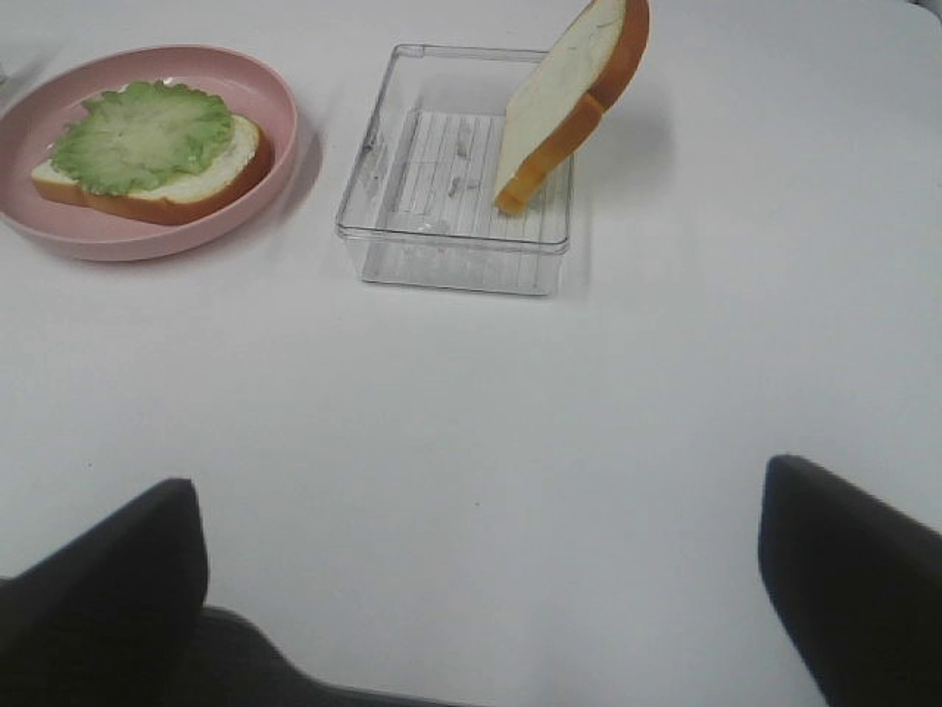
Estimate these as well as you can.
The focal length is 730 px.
For the fingers to point right at the bread slice located at (568, 102), the wrist-cam view says move up.
The approach-axis offset between the TCP and the bread slice located at (568, 102) is 13.2 inches.
To grasp the bread slice located at (568, 102), the jaws have to slide right.
